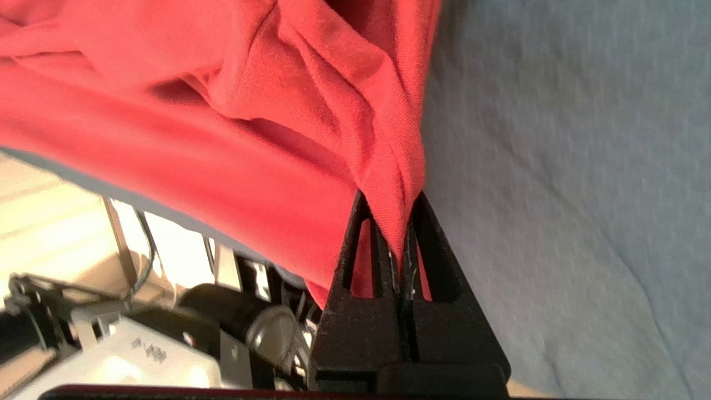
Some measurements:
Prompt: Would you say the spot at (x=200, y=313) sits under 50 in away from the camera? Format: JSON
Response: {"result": true}

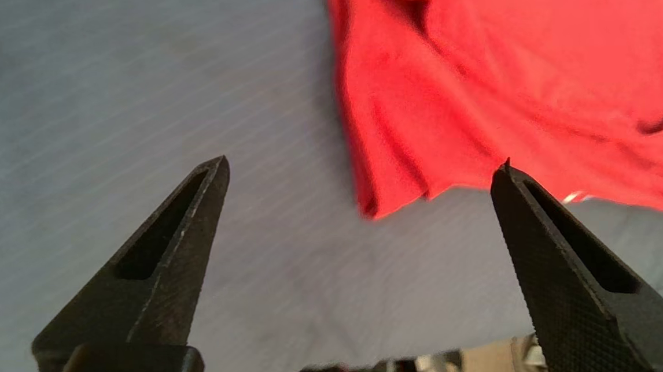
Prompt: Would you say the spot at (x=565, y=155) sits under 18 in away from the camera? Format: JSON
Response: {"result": true}

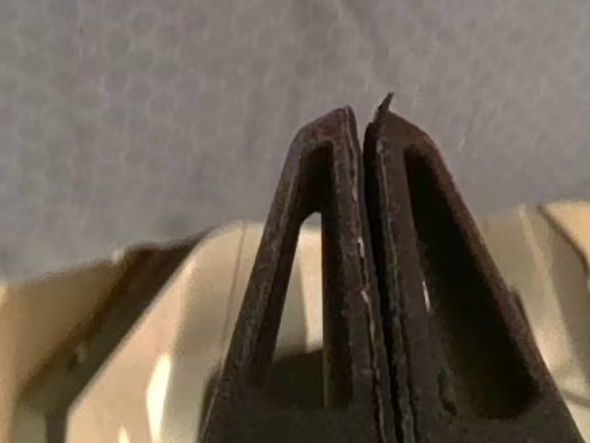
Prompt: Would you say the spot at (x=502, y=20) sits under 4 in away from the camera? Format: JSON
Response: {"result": false}

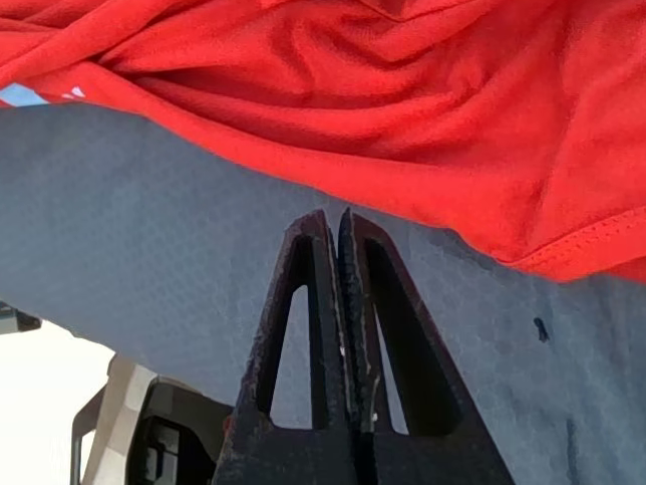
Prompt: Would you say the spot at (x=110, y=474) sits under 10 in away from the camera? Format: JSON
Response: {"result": false}

